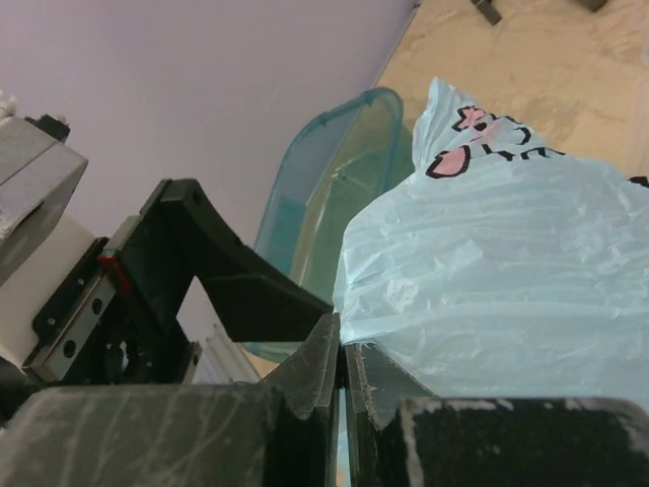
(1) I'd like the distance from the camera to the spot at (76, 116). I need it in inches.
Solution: About 24.7in.
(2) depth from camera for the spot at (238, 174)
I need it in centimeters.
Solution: About 76.1cm.
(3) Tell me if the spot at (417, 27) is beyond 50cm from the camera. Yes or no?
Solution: Yes.
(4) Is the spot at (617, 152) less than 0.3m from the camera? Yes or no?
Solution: No.
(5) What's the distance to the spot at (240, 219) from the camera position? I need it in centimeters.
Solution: About 78.4cm.
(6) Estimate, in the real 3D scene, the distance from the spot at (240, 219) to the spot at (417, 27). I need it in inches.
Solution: About 17.4in.
